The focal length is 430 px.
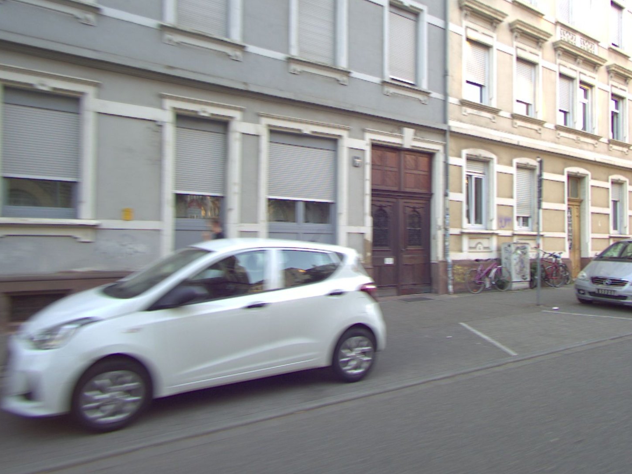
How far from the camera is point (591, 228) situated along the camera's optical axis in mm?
15949

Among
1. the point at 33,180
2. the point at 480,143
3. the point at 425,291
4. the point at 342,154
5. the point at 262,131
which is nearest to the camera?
the point at 33,180

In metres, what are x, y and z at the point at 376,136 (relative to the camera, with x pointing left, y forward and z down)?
(-1.51, 10.61, -2.39)

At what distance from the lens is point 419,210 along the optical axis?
11792mm

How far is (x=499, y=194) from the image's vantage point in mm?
13158

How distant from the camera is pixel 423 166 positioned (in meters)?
11.8

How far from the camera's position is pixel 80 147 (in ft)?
24.4

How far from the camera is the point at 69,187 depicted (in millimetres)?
7489

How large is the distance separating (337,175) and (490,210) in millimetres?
5574

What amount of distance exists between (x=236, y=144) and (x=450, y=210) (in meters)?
6.37

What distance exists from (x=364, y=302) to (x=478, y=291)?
26.3 ft

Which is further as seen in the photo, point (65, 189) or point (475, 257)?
point (475, 257)

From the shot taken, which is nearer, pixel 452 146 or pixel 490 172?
pixel 452 146

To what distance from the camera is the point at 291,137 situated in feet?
31.5

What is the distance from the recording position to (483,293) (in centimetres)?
1145

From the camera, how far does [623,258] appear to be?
9613mm

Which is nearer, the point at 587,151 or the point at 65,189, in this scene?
the point at 65,189

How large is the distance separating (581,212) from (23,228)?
16935 mm

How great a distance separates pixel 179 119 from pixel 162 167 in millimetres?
1099

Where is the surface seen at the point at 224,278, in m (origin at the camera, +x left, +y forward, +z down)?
(1.13, 5.43, 0.49)

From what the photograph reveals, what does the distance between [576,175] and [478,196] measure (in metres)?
5.55

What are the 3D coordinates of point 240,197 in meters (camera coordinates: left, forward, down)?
(1.52, 8.80, -0.76)

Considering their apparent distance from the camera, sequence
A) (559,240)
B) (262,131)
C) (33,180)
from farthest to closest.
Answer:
(559,240), (262,131), (33,180)
